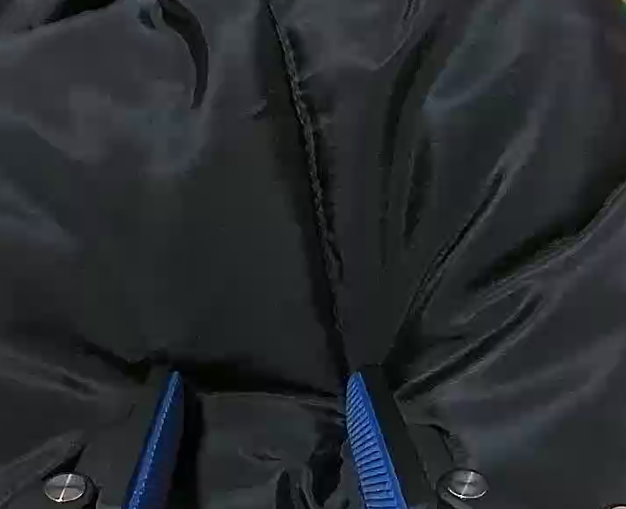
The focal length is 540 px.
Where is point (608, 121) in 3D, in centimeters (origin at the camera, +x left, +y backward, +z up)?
(-8.4, -13.3, 3.7)

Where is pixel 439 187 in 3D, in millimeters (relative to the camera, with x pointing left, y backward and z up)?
(-32, -134, 17)

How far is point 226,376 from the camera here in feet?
0.417

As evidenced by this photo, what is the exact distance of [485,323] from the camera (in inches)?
4.90

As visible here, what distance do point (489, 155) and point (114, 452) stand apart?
111 millimetres

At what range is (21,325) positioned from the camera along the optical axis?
128 millimetres

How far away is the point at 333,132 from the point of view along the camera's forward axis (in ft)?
0.458

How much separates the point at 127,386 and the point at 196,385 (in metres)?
0.018

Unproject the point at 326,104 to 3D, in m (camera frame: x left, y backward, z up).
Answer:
(-0.004, -0.143, 0.041)

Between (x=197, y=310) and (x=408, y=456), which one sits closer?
(x=408, y=456)

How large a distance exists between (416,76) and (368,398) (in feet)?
0.292

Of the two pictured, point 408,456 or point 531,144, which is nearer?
point 408,456

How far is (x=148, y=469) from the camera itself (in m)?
0.080

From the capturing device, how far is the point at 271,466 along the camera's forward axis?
117 mm

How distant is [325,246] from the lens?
0.132 metres

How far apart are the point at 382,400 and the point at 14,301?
0.098 m

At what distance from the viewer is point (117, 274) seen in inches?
5.06

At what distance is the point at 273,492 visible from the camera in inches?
4.46

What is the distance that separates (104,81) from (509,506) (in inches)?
5.71

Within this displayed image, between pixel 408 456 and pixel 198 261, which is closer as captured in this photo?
pixel 408 456

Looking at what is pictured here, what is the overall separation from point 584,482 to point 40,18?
251mm
